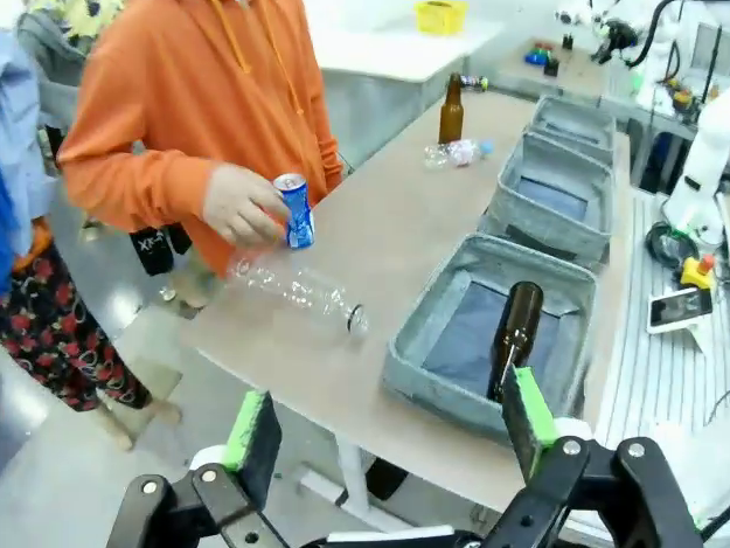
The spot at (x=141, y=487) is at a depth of 8.6 centimetres.
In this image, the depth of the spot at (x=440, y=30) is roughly 212.9 centimetres.
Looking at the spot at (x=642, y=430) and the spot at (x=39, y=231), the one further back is the spot at (x=39, y=231).
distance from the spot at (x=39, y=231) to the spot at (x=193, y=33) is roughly 54.0 centimetres
